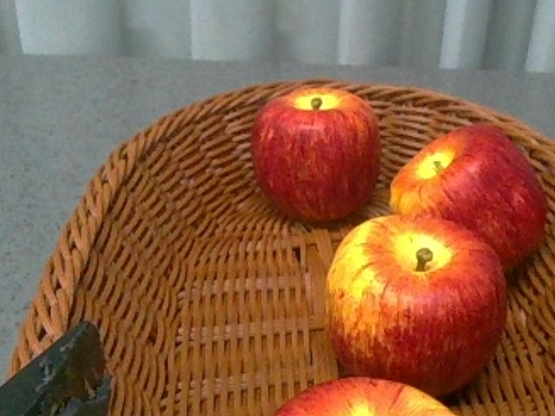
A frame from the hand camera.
the red apple @ [316, 143] width across (centimeters):
6.7
the apple basket depth from viewpoint (centimeters):
33.5
